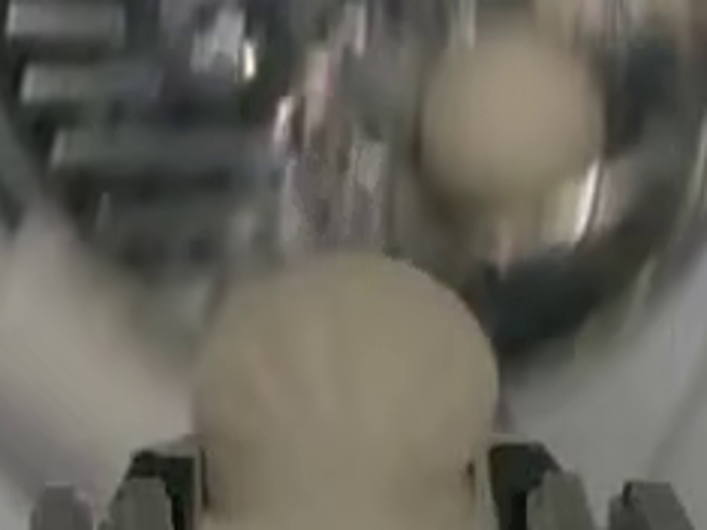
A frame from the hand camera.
Relative to the camera, the surface at (413, 221) sits at a depth of 37.2 cm.
The segment joining the surface at (570, 194) and the surface at (413, 221) has a length of 5.8 cm.
The surface at (687, 320) has a depth from the camera of 62.5 cm.
Going straight from the surface at (473, 158) to the surface at (567, 188) covers 3.8 cm.
From where the picture was taken, the surface at (567, 188) is about 36.9 cm away.
Of the surface at (570, 194) and the surface at (124, 408), the one nearer the lens is the surface at (124, 408).
The surface at (600, 290) lies at roughly 36.0 cm from the camera.
From the viewpoint of this photo, the surface at (473, 158) is 35.7 cm away.
